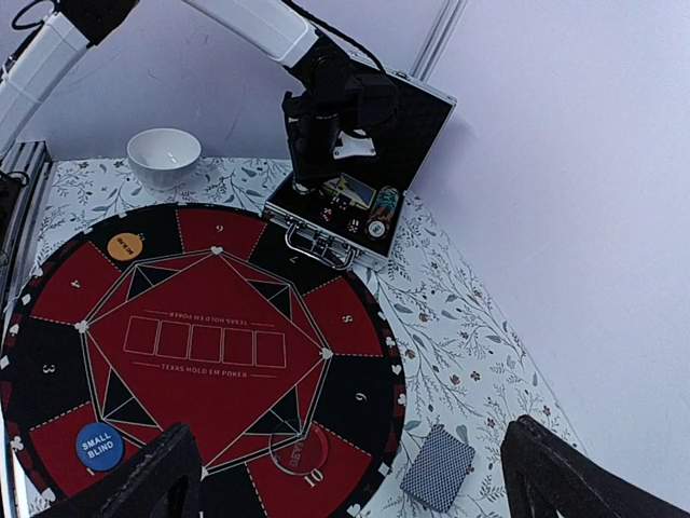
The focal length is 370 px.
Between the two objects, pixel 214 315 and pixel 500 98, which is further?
pixel 500 98

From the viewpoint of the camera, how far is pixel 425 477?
0.34m

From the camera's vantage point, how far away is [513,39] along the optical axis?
1.698 feet

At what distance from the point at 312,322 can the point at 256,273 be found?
0.328 feet

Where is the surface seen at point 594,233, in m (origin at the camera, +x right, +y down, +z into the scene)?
(0.359, -0.033, 0.448)

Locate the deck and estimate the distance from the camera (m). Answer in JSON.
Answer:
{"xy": [437, 467], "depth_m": 0.346}

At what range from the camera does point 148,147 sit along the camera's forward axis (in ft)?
1.66

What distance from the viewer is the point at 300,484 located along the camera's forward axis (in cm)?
31.2

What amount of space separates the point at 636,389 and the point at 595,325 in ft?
0.38

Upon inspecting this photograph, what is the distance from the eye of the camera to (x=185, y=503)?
0.266ft

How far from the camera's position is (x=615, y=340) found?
42.1 centimetres

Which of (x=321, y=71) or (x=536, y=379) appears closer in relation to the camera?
(x=321, y=71)

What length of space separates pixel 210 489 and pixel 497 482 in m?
0.34

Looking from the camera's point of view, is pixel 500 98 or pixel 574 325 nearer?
pixel 574 325

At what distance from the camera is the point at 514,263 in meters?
0.58

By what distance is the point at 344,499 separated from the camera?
31.4 centimetres

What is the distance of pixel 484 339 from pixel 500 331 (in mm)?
48

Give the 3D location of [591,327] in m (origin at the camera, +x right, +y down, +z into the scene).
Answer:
(0.364, 0.105, 0.456)
